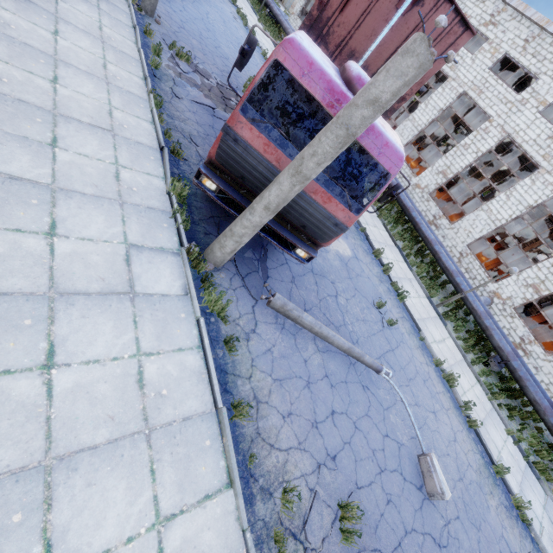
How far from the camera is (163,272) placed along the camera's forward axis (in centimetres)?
496

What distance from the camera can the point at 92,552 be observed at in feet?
9.12

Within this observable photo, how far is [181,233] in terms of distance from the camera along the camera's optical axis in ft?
18.2

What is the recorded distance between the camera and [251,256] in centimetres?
679

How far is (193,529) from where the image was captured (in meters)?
3.34

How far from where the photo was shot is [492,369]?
12984 millimetres

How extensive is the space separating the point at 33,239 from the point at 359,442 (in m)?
6.79

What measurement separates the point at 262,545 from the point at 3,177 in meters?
6.44

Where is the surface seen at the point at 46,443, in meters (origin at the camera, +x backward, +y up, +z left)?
(-2.98, -1.80, 2.48)

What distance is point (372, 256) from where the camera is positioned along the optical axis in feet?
38.5

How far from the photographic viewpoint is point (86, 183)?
4980 mm

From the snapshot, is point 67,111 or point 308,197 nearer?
point 308,197

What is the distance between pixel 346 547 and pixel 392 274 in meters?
9.69

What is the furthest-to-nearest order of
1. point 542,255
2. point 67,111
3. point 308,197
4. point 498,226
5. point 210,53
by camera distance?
point 542,255 → point 498,226 → point 210,53 → point 67,111 → point 308,197

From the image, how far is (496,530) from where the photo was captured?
7.08m

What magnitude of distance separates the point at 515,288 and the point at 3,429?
69.4ft

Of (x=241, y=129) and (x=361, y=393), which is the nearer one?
(x=241, y=129)

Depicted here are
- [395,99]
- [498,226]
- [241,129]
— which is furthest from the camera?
[498,226]

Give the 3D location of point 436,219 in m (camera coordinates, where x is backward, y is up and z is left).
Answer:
(-19.16, 3.92, -11.10)

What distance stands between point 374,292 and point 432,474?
539 cm

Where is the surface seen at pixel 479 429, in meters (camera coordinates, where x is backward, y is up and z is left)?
(-9.44, -5.21, -6.92)

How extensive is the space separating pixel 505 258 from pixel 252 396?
32362mm

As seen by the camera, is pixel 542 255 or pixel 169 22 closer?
pixel 169 22
